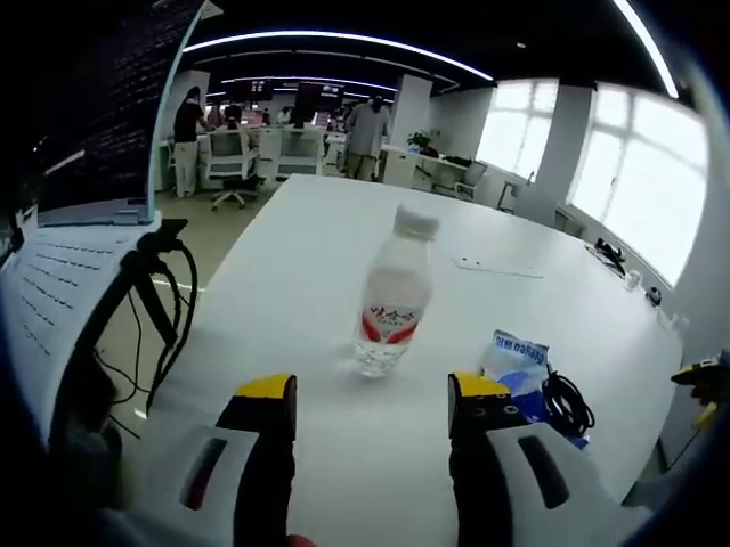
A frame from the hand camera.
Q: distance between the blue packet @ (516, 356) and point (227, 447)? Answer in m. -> Best guess: 0.34m.
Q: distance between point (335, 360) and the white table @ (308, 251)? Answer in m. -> Best guess: 0.23m.
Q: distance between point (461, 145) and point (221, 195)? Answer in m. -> Best guess: 4.38m.
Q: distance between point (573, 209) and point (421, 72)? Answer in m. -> Best guess: 4.32m.
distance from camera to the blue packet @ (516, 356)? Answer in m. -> I'd estimate 0.27m.
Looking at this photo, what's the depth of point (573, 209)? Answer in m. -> Looks like 1.97m.
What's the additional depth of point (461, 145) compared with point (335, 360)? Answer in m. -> by 3.97m
